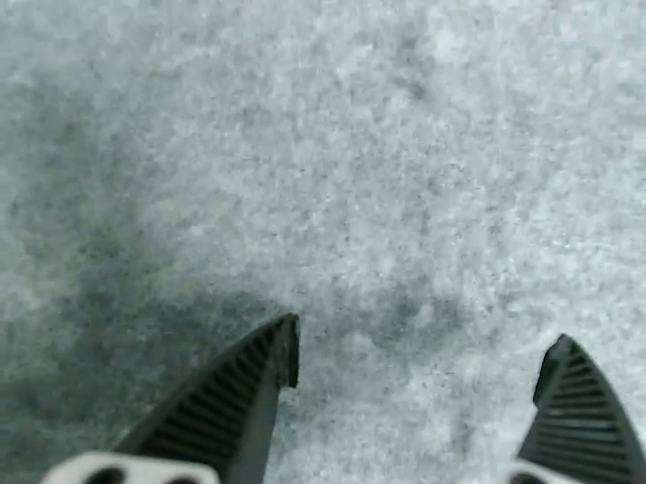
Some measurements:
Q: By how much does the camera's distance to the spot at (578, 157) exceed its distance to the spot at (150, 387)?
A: approximately 21mm
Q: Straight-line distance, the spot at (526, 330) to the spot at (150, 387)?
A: approximately 118mm
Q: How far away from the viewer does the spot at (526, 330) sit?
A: approximately 146mm
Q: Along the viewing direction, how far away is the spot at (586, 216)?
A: approximately 155mm
